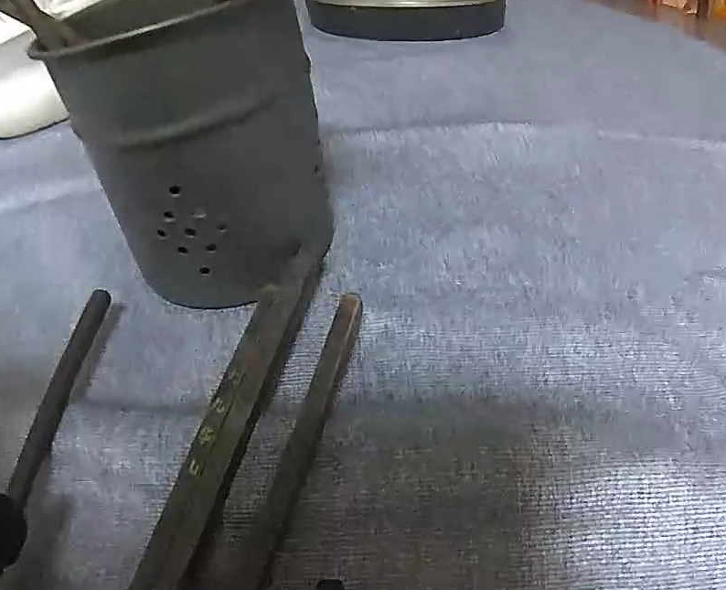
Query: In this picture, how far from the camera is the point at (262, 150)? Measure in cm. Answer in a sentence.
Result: The point at (262, 150) sits 15.9 cm from the camera.
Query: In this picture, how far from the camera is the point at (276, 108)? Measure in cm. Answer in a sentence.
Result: The point at (276, 108) sits 15.6 cm from the camera.
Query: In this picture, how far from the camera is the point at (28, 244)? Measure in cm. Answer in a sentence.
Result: The point at (28, 244) sits 23.6 cm from the camera.
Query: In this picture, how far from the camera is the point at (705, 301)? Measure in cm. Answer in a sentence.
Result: The point at (705, 301) sits 18.6 cm from the camera.
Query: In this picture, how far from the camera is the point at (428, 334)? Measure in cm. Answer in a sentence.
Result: The point at (428, 334) sits 17.6 cm from the camera.
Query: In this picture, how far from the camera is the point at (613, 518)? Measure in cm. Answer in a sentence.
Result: The point at (613, 518) sits 12.9 cm from the camera.
